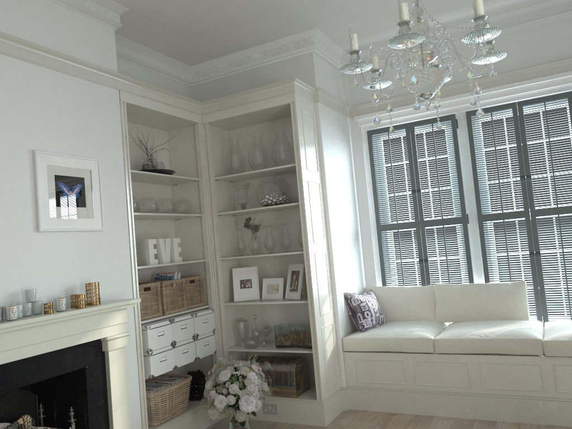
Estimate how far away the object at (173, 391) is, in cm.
407.7
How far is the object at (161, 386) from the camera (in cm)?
400.5
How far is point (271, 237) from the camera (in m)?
4.398
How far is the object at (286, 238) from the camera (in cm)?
437.8
